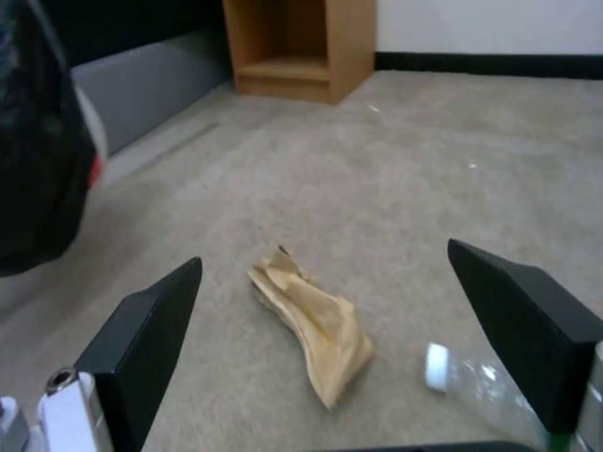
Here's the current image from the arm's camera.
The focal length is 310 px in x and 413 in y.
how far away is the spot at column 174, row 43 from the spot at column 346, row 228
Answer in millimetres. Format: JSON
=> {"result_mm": 806}
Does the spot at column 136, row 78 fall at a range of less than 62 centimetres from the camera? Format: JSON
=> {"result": false}
